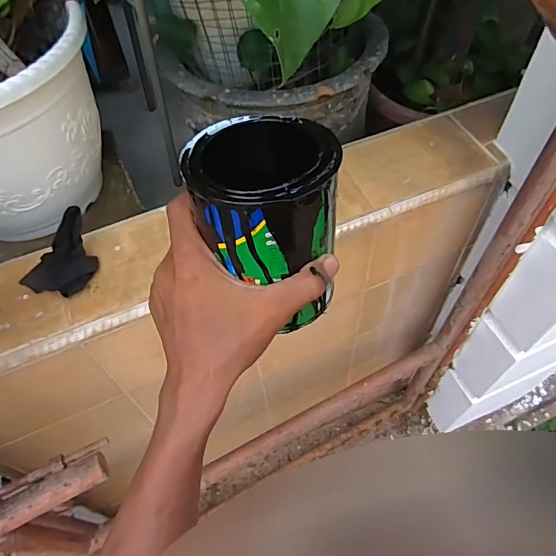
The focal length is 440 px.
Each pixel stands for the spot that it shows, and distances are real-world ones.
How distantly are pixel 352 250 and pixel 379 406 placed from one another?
0.911 metres

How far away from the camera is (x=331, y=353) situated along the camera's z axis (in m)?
1.039

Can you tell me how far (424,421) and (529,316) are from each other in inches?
28.29

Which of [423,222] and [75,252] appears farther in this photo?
[423,222]

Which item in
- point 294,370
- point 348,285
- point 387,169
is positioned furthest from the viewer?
point 294,370

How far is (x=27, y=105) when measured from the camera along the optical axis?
0.566m

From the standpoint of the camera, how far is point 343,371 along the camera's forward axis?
1.183m

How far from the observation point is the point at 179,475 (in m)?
0.288

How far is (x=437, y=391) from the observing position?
1.295 meters

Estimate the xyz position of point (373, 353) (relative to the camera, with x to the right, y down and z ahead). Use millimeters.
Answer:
(251, 200, 1158)

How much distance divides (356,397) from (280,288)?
0.788m

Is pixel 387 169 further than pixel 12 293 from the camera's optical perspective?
Yes

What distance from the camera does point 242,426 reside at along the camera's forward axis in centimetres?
115.1

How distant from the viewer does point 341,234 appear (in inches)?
27.85

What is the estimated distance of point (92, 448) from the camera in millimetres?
646

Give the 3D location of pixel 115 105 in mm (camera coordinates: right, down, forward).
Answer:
(-554, -588, 1491)

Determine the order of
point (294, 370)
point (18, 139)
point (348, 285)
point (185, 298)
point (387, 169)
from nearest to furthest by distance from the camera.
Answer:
point (185, 298)
point (18, 139)
point (387, 169)
point (348, 285)
point (294, 370)

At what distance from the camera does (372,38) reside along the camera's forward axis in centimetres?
82.2

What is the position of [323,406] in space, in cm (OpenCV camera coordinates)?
(10.4, 29.0, 99.2)

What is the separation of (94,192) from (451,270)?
756 millimetres

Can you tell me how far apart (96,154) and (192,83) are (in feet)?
0.678

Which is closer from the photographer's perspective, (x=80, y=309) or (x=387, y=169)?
(x=80, y=309)

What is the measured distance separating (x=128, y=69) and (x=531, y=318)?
1.386 metres
